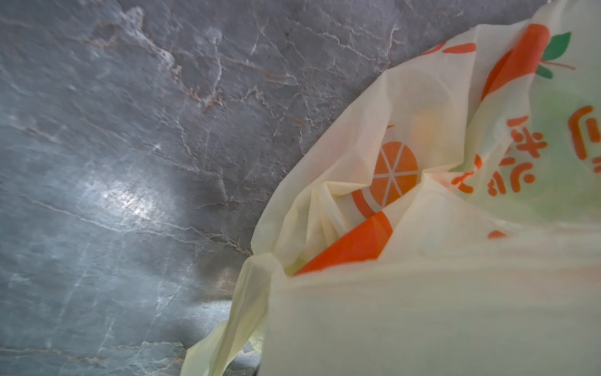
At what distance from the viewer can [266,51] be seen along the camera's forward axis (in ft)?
0.292

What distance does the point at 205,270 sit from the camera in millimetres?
106

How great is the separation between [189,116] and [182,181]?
0.085ft

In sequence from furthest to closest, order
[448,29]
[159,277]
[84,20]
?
[448,29], [159,277], [84,20]

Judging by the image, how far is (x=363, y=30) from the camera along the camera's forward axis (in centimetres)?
10.2

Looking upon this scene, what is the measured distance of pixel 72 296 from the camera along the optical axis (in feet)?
0.287

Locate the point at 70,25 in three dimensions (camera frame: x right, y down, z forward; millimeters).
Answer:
(-73, -46, 67)

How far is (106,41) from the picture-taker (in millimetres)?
71

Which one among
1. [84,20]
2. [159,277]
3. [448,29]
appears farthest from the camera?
[448,29]

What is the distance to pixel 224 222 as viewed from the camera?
10.3 cm

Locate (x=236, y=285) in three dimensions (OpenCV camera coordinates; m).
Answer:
(-0.033, 0.052, 0.110)

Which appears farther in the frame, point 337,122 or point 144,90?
point 337,122

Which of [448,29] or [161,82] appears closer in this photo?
[161,82]

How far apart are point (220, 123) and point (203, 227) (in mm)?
46

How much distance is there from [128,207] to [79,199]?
1.5 centimetres

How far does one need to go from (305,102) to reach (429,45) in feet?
0.259

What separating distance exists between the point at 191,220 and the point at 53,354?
0.078 meters

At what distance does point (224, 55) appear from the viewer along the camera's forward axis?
84 mm

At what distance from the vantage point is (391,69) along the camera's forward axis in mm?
112

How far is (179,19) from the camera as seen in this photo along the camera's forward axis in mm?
76

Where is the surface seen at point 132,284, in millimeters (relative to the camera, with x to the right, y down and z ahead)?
(-76, 45, 95)

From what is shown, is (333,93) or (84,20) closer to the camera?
(84,20)

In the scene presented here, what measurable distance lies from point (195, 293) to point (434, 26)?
0.602 ft
